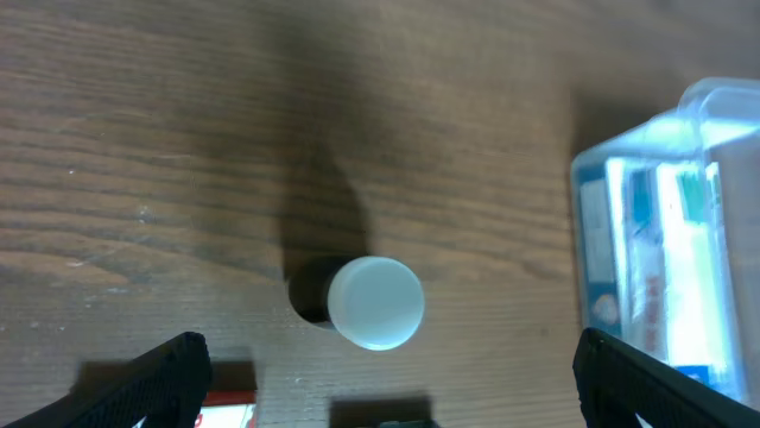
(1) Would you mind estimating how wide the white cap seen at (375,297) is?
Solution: 1.3 inches
